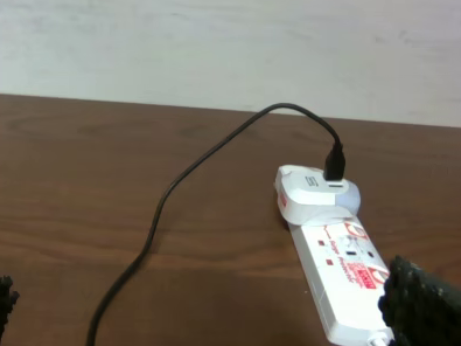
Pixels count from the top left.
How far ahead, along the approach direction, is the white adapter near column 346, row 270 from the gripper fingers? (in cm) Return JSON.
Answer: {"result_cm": 15.8}
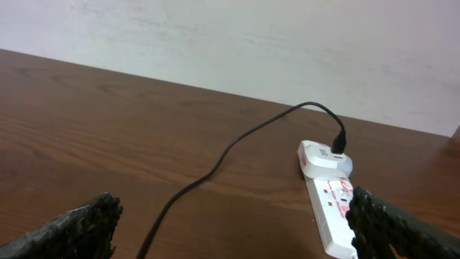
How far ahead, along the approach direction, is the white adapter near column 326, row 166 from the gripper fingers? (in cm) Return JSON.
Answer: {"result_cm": 20.5}
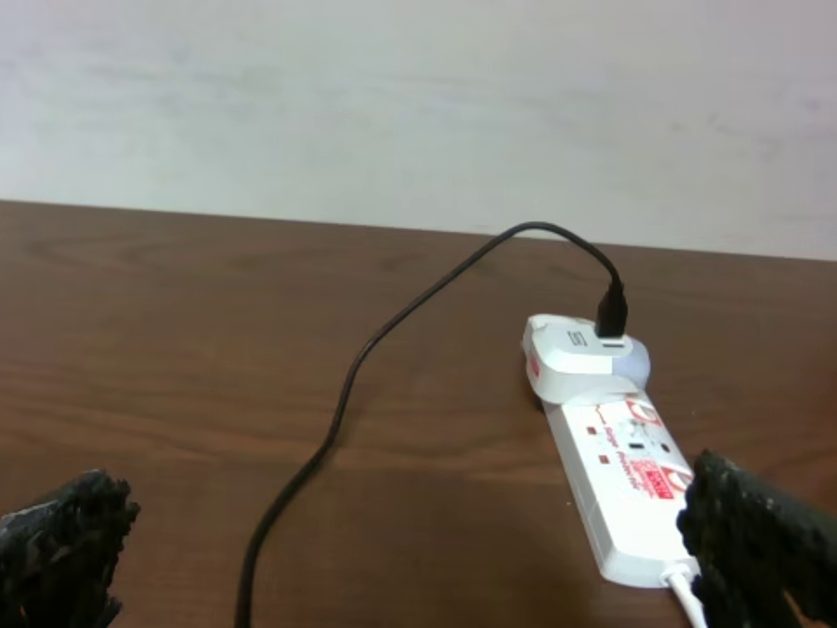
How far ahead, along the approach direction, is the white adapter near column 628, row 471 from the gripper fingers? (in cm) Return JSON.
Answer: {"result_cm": 15.8}
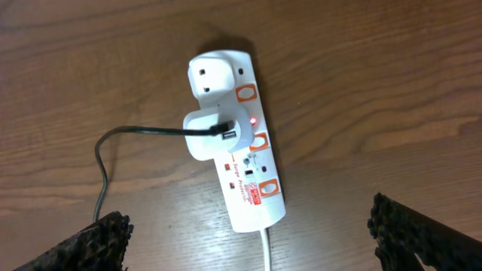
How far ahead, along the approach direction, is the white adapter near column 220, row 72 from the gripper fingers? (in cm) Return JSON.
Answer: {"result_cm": 18.7}
